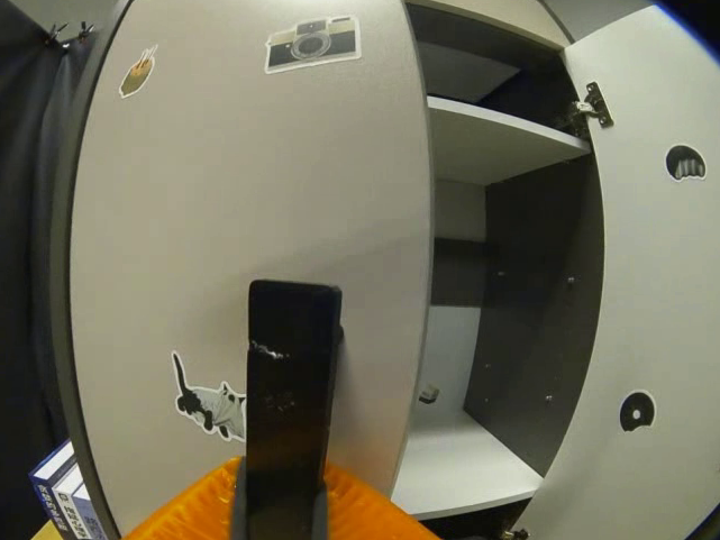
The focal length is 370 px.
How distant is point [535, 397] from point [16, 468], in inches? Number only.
36.1
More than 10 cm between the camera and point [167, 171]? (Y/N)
Y
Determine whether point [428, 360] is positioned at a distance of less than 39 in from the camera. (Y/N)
Y
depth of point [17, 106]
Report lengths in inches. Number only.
16.6
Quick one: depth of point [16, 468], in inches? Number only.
13.7
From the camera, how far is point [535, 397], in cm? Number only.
38.0
